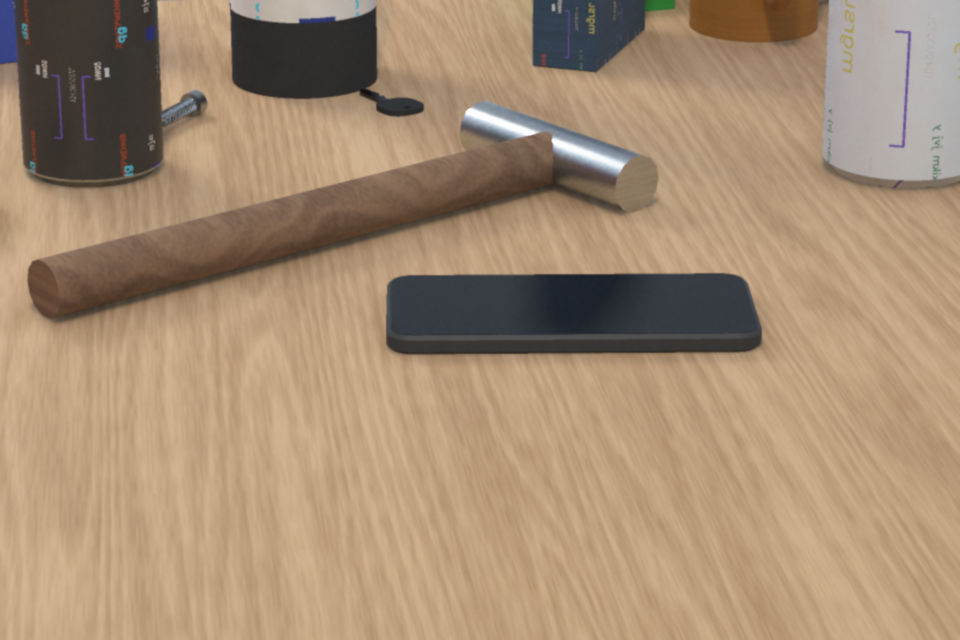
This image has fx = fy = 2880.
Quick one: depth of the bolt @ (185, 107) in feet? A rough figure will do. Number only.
5

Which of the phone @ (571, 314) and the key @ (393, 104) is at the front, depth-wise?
phone

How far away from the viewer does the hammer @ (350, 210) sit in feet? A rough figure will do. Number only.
4

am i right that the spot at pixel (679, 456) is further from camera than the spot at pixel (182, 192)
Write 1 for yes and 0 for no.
0

